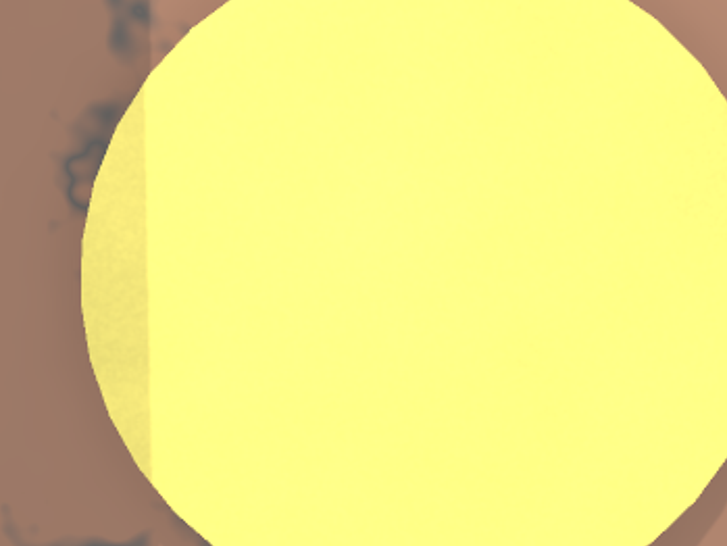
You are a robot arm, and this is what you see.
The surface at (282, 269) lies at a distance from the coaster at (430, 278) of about 2 centimetres.
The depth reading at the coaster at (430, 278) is 19 centimetres.
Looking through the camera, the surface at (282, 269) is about 19 centimetres away.
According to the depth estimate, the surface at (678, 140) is 18 centimetres from the camera.
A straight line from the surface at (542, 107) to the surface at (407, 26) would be 2 centimetres long.
